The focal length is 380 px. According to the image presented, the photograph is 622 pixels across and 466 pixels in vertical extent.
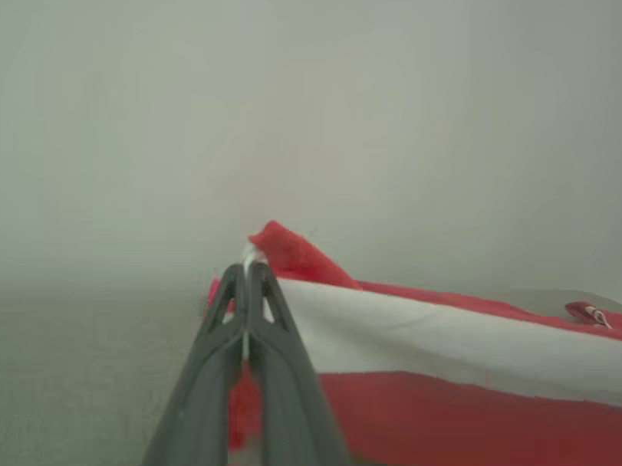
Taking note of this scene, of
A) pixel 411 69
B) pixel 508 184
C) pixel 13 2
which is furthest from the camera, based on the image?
pixel 508 184

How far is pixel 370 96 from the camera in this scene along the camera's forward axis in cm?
48.1

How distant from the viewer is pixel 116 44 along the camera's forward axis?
1.125 feet

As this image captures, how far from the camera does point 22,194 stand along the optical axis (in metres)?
0.35

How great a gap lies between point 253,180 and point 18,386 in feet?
1.11

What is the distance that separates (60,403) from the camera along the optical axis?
18.1 centimetres

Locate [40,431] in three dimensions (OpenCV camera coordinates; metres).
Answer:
(-0.140, 0.104, 0.163)

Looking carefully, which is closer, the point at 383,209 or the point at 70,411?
the point at 70,411

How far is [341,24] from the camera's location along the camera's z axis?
0.43m

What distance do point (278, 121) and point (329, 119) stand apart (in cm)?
6.4

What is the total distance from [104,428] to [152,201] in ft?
0.96

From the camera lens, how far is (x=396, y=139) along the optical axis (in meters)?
0.52

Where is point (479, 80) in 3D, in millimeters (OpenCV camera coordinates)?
(212, -195, 535)

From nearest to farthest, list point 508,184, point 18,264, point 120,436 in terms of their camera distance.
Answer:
point 120,436 < point 18,264 < point 508,184

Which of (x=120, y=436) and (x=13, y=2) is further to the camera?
(x=13, y=2)

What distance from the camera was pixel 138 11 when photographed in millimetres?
341

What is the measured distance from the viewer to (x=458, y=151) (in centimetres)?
57.3

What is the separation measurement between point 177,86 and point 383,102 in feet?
0.82

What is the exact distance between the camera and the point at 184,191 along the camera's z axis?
1.419 ft

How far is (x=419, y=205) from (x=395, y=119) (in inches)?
5.57

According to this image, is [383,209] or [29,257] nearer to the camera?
[29,257]

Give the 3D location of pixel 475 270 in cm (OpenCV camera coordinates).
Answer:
(28.6, 6.9, 71.0)

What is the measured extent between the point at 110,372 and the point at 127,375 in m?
0.01
